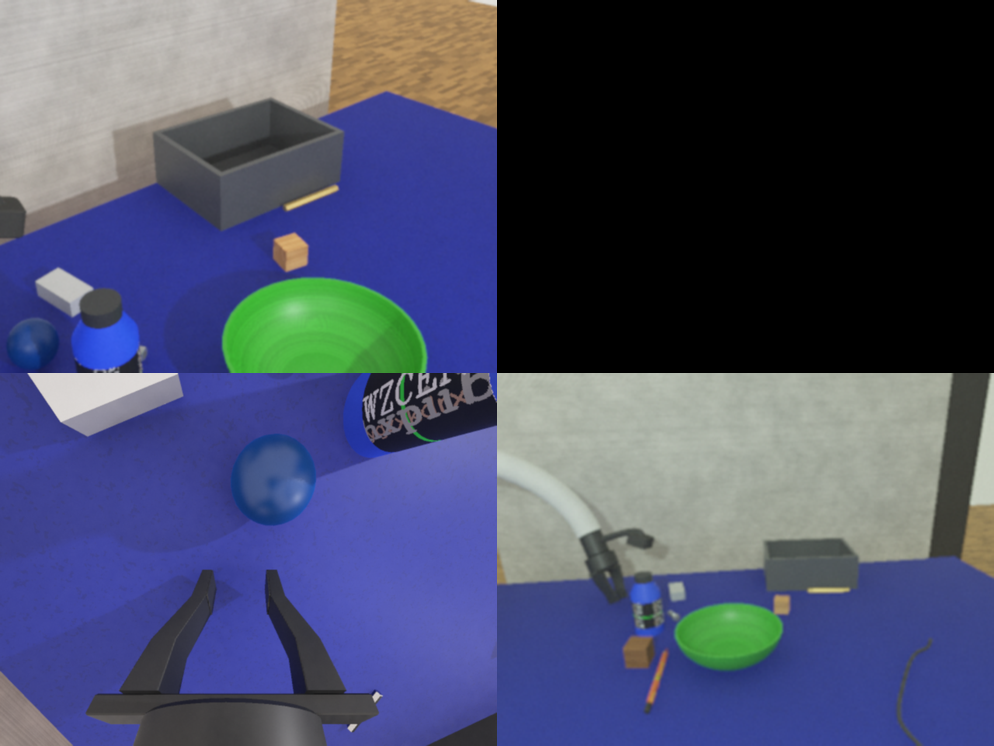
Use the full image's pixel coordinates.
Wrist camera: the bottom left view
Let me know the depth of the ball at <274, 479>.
7.4 cm.

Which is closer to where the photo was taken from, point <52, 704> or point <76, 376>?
Point <76, 376>.

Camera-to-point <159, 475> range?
10.1 cm.

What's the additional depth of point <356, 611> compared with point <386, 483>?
3.2 cm.

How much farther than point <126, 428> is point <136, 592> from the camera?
2.6 cm.

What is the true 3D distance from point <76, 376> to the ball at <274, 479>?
8.7 cm.

